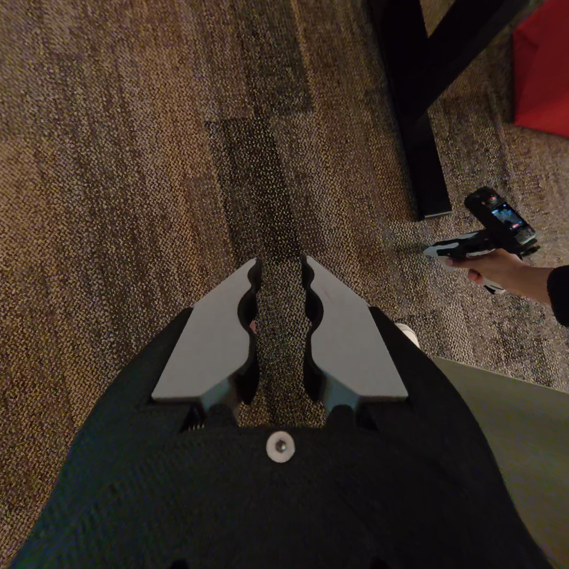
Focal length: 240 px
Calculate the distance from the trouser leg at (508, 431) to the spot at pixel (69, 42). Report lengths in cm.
93.3 centimetres.
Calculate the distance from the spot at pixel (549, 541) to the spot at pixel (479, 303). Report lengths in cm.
52.0 centimetres.
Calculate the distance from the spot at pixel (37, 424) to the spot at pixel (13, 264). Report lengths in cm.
28.8 centimetres.
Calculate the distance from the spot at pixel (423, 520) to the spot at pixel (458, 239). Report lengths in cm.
58.2 centimetres.
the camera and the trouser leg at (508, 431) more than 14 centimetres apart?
Yep.
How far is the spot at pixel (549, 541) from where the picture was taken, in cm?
17.0 centimetres.
